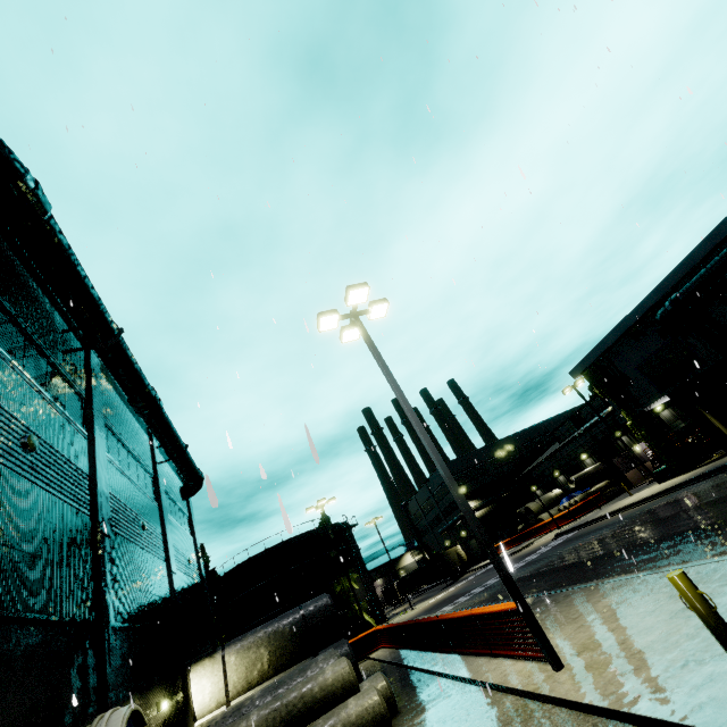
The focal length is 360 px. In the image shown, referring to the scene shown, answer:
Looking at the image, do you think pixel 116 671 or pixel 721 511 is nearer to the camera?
pixel 116 671

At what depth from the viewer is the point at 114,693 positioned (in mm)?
9172

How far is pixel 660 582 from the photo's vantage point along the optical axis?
850 centimetres

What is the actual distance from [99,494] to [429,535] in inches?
2770

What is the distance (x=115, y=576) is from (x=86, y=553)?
2000 mm

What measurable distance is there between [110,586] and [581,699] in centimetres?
1192

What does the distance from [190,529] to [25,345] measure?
64.0ft

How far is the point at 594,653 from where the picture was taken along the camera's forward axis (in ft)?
22.2

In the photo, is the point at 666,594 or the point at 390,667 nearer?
the point at 666,594

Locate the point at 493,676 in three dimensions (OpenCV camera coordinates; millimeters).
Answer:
(2983, 7177, 8336)

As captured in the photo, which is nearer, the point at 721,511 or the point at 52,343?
the point at 52,343

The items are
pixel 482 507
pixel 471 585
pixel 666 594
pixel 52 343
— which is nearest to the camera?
pixel 666 594

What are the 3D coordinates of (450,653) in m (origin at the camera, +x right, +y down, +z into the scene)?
(2.92, 9.76, 12.23)

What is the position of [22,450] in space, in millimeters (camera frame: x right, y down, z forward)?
(-7945, 2023, 8461)

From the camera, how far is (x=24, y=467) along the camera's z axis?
8.51 m

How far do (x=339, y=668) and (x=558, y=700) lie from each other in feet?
19.6

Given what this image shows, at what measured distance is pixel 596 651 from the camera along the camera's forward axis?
6.82 meters

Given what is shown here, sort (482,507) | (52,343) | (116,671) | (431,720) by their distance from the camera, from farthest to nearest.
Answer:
1. (482,507)
2. (52,343)
3. (116,671)
4. (431,720)

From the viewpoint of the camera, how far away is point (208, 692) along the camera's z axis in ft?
42.2

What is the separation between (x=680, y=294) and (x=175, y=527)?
112 feet

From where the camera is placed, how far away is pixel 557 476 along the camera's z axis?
166 ft

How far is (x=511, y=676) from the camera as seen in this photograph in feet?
25.6

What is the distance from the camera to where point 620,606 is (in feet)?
27.5
